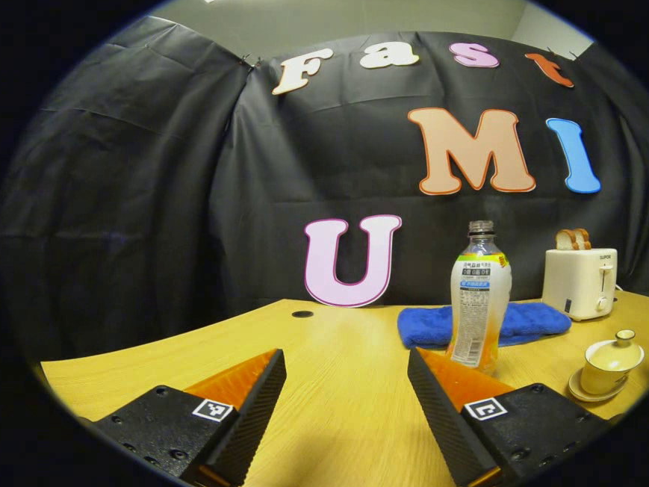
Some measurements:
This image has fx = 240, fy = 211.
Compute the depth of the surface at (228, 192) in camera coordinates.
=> approximately 72.7 cm
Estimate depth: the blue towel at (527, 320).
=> approximately 26.2 cm
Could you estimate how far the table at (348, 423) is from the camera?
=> approximately 15.5 cm
